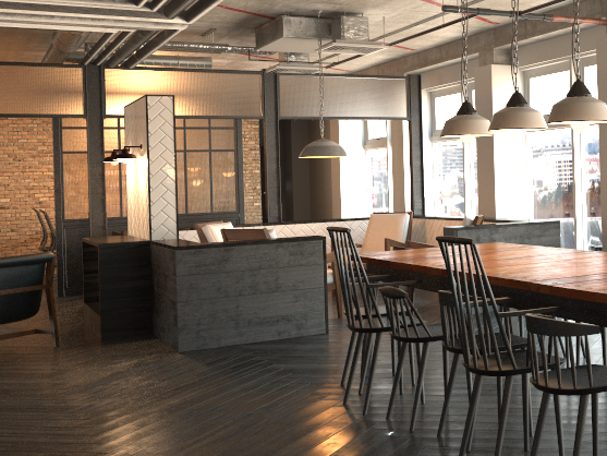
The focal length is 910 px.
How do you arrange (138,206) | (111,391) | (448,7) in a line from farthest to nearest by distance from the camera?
(138,206) > (448,7) > (111,391)

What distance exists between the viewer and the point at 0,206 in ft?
52.8

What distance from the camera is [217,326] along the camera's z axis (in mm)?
7879

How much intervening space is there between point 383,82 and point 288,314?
5488 millimetres

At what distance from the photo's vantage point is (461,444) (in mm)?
4093

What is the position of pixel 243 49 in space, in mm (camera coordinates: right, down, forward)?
(-669, -2111, 11420)

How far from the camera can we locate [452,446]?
4405mm

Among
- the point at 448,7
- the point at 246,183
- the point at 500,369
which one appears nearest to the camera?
the point at 500,369

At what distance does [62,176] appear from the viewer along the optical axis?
498 inches

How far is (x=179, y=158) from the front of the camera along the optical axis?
42.8 feet

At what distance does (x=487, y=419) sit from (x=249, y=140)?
12.7 m

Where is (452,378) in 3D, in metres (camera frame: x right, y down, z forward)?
(0.73, 0.76, 4.60)

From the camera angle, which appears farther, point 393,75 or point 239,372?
point 393,75

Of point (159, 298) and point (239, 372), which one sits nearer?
point (239, 372)

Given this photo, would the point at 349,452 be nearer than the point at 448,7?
Yes

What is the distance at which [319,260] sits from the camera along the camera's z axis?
26.6ft

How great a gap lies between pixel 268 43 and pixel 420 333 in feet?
21.2

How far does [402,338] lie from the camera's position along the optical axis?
15.8ft

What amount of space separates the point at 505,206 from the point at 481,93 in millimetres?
1463

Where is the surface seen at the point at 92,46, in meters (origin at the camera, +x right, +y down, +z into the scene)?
(-2.23, -2.04, 11.30)

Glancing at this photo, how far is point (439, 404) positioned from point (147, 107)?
4.62 metres

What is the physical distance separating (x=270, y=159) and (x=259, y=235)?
12.8 feet

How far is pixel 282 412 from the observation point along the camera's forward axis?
5.46m
